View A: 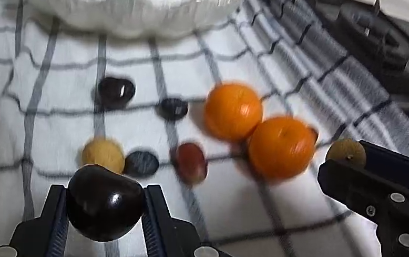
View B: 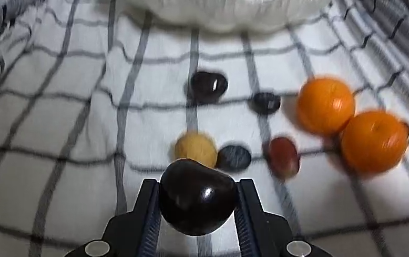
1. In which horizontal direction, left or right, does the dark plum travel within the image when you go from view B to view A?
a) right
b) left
b) left
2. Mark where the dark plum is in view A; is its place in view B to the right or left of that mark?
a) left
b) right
b) right
